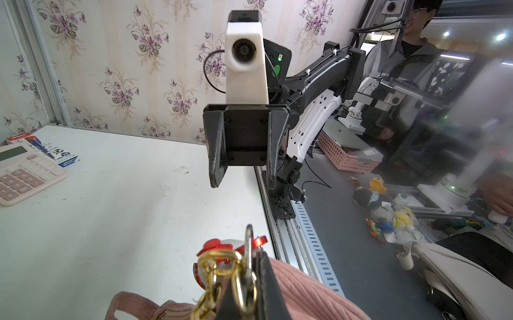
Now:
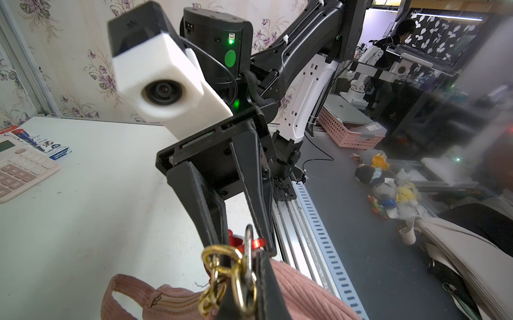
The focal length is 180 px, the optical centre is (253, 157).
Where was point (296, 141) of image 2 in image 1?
[298, 159]
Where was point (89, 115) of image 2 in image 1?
[98, 126]
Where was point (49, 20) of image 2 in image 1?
[75, 40]
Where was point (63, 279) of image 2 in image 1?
[60, 287]
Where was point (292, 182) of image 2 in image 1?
[292, 201]
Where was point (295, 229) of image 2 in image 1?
[294, 248]
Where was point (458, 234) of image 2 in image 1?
[455, 261]
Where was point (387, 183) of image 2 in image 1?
[384, 207]
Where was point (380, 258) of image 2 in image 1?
[378, 283]
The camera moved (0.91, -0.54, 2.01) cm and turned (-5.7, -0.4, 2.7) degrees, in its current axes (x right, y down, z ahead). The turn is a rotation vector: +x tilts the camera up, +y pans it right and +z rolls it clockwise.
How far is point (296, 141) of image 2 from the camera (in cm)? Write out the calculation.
Match in image 1: (298, 159)
Lens distortion: small
Corrected for the turn = (298, 159) rotated by (5.7, 0.4, -2.7) degrees = (299, 139)
Disparity in x = 299 - 296 = 3 px, too small to triangulate
Depth: about 47.3 cm
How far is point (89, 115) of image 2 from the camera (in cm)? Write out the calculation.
Match in image 1: (98, 126)
Lens distortion: small
Corrected for the turn = (98, 126) rotated by (5.7, 0.4, -2.7) degrees = (95, 115)
Disparity in x = 95 - 89 = 6 px, too small to triangulate
Depth: about 69.3 cm
